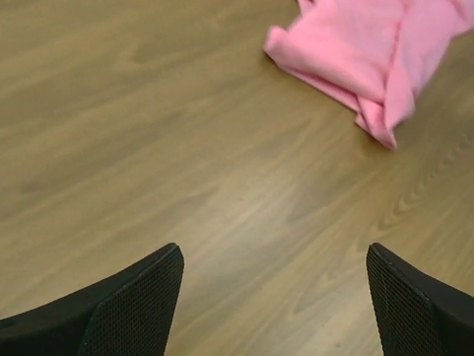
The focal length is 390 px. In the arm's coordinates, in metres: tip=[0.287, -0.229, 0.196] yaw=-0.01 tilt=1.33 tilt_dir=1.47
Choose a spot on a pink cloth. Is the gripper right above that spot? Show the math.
Pink cloth: at (370, 36)
Spot straight below the gripper: (203, 314)
Error right in the picture: about 0.179 m
Error up in the picture: about 0.348 m
Picture right, in the arm's axes = (cos(yaw), sin(yaw)) = (cos(-0.01), sin(-0.01)) = (1.000, -0.010)
Picture up, in the arm's axes = (-sin(yaw), cos(yaw)) = (0.010, 1.000)
Move = error right * picture right + error up * picture up = 0.179 * (1.000, -0.010) + 0.348 * (0.010, 1.000) = (0.182, 0.346) m
Goal = tip + move = (0.287, -0.229) + (0.182, 0.346) = (0.469, 0.117) m
Length of the move = sqrt(0.182^2 + 0.346^2) = 0.391 m
Lined up (within 0.02 m)? 0.391 >= 0.02, so no
